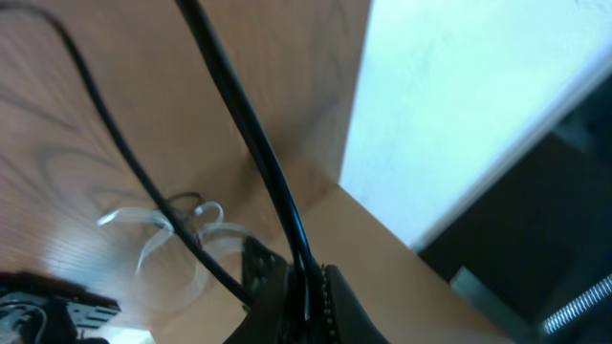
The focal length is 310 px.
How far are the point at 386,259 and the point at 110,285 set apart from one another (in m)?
0.823

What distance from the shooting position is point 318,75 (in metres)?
0.632

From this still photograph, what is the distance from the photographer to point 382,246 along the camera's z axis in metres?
1.112

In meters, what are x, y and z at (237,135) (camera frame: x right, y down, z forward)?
(-0.132, -0.070, 0.583)

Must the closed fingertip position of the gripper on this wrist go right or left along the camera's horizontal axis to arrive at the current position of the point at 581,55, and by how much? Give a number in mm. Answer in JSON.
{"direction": "right", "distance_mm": 358}

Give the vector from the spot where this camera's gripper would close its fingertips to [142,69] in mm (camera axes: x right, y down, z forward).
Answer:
(-197, -158, 275)

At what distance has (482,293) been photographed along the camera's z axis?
39.78 inches

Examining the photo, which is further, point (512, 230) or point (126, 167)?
point (512, 230)

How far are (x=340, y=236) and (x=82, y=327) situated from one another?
30.73 inches

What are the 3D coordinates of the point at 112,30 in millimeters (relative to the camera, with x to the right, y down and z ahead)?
(-204, -148, 320)

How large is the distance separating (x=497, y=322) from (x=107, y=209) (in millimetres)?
1110

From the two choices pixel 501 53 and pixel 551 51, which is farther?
pixel 501 53

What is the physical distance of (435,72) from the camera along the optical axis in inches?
22.92

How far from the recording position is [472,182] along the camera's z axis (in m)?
0.691

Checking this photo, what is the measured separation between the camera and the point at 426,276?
3.433ft

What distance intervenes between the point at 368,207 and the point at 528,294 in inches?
21.85

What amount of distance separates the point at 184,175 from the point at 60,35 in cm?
29.4

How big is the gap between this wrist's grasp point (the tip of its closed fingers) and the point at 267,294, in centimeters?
2.4

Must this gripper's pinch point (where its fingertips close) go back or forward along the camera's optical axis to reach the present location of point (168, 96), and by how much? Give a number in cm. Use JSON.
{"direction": "forward", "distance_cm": 32.5}

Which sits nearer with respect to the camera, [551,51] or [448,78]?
[551,51]

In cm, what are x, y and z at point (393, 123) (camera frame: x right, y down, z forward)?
(21.1, -12.1, 76.8)

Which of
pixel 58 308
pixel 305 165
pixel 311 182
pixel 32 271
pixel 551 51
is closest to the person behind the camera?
pixel 551 51

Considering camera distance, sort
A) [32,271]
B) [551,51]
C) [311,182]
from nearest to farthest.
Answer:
[551,51]
[32,271]
[311,182]

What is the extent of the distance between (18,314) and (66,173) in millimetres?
250

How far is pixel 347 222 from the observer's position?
1.169 meters

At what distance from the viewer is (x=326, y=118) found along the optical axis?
0.784 metres

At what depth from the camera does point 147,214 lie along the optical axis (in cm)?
55.8
